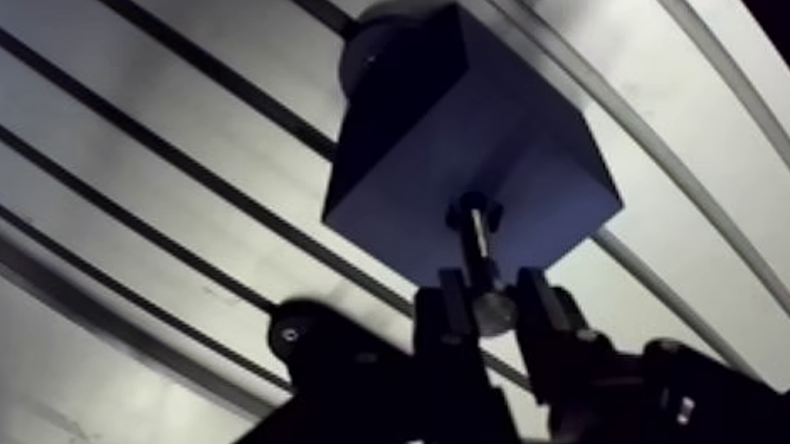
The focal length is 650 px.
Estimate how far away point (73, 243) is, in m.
0.326
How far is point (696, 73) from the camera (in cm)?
24.7
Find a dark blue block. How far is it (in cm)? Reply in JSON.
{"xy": [461, 125], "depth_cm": 19.4}
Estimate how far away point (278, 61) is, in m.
0.258
